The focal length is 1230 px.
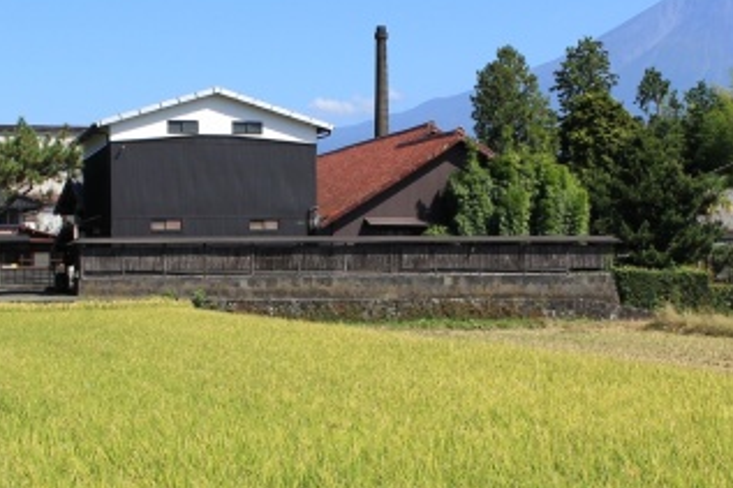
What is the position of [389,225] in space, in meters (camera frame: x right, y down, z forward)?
(0.67, -0.52, 35.23)

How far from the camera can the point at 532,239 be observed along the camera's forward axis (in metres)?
31.5

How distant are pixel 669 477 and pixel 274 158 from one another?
101ft

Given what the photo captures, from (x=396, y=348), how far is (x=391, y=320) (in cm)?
1538

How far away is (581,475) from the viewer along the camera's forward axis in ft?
19.4

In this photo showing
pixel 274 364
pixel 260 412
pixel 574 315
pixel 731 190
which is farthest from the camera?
pixel 731 190

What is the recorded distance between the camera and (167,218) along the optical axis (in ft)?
116

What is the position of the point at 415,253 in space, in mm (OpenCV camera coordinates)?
(1246, 240, 31472)

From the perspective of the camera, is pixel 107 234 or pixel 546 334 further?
pixel 107 234

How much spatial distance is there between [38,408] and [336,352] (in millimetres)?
5859

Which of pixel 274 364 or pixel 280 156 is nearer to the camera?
pixel 274 364

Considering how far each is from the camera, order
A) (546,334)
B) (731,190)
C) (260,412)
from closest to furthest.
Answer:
(260,412) → (546,334) → (731,190)

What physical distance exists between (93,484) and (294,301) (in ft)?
81.9

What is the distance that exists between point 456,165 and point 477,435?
95.9 ft

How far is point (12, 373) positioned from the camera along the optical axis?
11.0 m

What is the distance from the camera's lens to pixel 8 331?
18647 mm

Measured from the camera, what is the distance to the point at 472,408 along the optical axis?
8692mm

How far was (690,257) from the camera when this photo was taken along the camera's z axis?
36755mm

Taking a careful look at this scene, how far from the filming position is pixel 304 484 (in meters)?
5.70

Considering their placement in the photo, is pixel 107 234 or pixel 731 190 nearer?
pixel 107 234

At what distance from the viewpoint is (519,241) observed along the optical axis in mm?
31593

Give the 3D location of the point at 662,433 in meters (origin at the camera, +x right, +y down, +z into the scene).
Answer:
(1.78, 1.14, 7.33)

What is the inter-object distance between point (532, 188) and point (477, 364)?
2263 centimetres
